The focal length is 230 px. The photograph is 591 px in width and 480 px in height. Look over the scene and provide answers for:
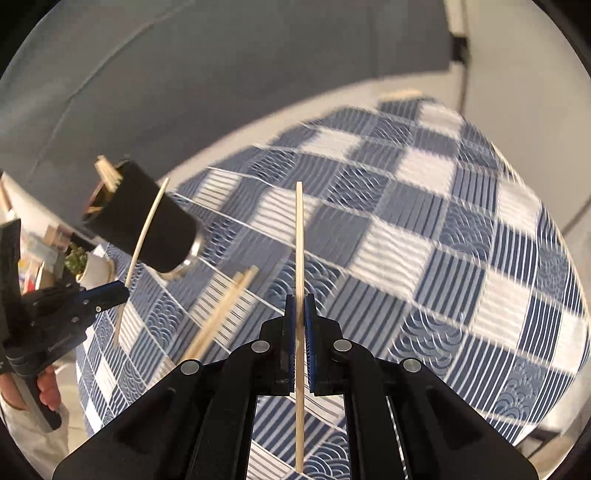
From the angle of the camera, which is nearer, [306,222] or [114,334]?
[306,222]

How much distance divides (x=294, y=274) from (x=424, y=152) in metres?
0.26

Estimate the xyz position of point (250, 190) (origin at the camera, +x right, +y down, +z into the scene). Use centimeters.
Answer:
(-7.0, -8.6, 34.4)

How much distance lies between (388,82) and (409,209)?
0.37 m

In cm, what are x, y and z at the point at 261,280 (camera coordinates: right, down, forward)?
(-4.0, 4.2, 26.9)

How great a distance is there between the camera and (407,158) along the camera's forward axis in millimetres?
282

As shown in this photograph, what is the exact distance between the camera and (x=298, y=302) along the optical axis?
12.1 centimetres

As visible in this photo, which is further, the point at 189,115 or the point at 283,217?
the point at 189,115

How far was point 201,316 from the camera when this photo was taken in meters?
0.27

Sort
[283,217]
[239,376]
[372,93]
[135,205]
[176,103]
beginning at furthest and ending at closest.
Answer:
[372,93] → [176,103] → [283,217] → [135,205] → [239,376]

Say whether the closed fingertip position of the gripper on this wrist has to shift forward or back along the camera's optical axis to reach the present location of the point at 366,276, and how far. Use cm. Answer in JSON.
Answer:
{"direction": "forward", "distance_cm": 10.2}

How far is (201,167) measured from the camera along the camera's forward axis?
429 mm

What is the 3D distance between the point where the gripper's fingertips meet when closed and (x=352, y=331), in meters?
0.11

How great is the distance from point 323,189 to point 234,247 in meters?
0.14

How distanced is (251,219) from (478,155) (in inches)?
14.35

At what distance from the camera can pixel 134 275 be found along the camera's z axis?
355mm

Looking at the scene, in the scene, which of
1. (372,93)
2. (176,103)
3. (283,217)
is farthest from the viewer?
(372,93)

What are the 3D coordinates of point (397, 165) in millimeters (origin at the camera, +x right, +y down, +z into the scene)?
(144, -113, 281)

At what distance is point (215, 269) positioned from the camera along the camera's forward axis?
0.30m

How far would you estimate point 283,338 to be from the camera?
89 mm

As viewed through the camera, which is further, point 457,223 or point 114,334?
point 114,334

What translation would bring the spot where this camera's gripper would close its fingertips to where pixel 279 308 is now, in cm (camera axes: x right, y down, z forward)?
(-1.8, 3.3, 11.7)

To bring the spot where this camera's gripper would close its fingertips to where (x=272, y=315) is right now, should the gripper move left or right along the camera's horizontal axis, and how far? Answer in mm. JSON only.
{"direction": "left", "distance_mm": 27}

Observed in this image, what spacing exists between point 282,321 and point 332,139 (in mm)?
324

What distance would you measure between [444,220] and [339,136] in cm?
21.5

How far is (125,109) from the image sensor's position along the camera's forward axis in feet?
0.96

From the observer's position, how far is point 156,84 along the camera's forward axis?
11.10 inches
